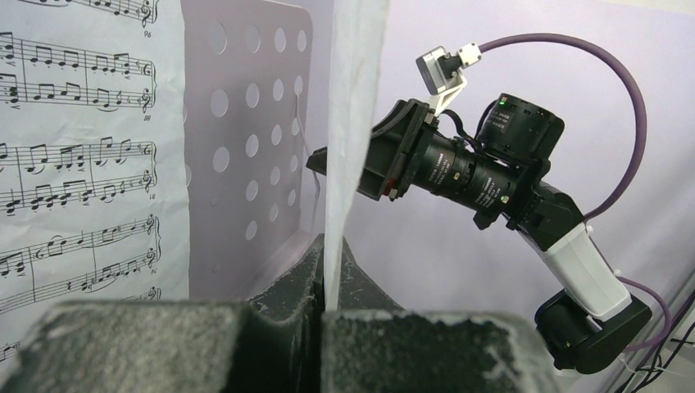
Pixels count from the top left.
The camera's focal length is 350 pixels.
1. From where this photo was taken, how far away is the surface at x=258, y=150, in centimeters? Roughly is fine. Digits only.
32
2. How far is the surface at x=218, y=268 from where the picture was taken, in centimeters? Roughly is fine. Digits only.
30
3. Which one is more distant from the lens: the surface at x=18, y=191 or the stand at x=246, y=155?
stand at x=246, y=155
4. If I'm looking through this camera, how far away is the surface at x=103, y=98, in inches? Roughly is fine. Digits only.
6
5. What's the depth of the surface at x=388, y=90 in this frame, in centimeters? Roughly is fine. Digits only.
79
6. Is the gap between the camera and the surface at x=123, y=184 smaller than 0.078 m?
no
